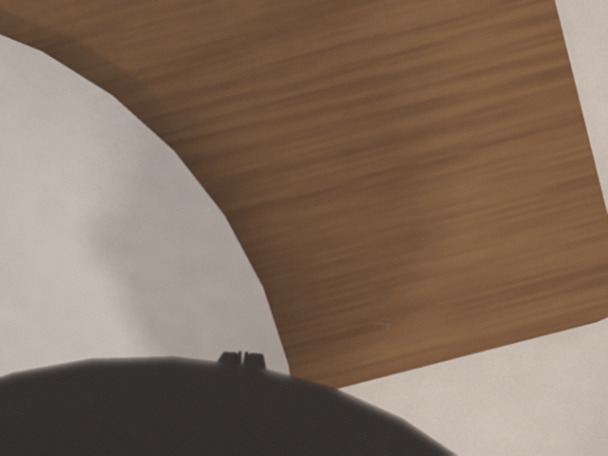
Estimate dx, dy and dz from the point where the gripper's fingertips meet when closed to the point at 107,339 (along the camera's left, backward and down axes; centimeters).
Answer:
(4.4, -2.9, 0.1)

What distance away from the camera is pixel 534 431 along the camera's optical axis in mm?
144

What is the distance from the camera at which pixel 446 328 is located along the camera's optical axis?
14.2 cm

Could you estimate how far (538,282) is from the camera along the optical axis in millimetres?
141

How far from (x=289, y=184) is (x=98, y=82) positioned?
67mm

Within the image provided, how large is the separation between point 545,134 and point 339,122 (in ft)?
0.209

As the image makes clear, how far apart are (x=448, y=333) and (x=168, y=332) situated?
8.5 centimetres

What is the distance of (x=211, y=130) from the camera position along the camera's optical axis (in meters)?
0.141

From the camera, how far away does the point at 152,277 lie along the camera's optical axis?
0.427 feet

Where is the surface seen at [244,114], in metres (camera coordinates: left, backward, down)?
(0.018, -0.141, -0.035)

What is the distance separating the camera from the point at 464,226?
0.141 m

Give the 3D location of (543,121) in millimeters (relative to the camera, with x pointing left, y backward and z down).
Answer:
(-74, -140, -33)

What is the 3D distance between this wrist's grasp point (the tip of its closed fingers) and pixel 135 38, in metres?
0.103

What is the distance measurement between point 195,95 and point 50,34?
48 mm

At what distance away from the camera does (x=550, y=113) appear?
140mm

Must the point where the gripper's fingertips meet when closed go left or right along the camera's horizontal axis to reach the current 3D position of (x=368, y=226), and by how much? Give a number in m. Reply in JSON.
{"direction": "right", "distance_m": 0.034}

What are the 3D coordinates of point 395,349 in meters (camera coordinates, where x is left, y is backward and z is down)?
(-0.029, -0.142, 0.038)

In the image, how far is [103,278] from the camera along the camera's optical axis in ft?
0.437

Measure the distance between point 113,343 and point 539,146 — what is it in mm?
143

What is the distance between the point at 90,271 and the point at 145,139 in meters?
0.042

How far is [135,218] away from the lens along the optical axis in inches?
5.07
